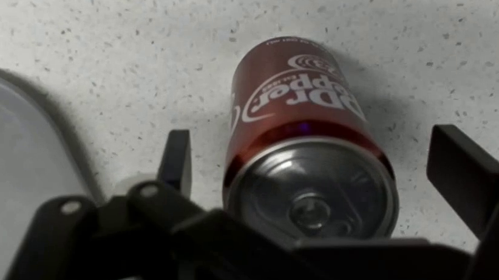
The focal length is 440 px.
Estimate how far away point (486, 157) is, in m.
0.13
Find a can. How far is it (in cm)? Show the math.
Pixel: (308, 179)
Opposite edges: (229, 143), (370, 135)
Apparent size = √((370 − 229)² + (143 − 135)²) = 141 px
Real size ≈ 4.6 cm
Distance from the camera = focal length × real size / apparent size = 440 × 4.6 / 141 = 14.4 cm
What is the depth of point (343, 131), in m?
0.14
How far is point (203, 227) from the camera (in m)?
0.09
